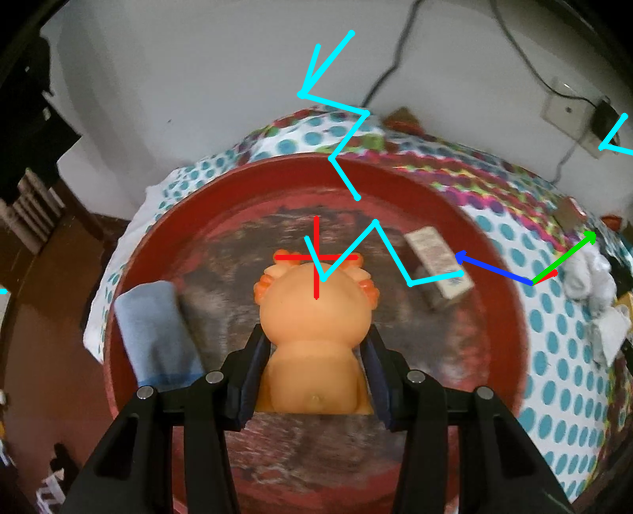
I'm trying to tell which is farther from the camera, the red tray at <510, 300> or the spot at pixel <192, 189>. spot at pixel <192, 189>
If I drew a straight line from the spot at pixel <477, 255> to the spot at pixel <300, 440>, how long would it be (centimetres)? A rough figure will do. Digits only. 20
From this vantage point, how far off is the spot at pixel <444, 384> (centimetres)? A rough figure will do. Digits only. 15
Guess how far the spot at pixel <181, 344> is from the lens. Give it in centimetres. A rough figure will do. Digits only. 15
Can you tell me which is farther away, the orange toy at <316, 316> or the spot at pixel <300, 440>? spot at pixel <300, 440>
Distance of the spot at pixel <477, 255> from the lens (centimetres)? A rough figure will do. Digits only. 18
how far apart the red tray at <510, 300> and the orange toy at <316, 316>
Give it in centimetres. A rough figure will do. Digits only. 16
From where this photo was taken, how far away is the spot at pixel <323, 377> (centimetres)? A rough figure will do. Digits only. 8
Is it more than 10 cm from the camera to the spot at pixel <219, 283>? Yes.
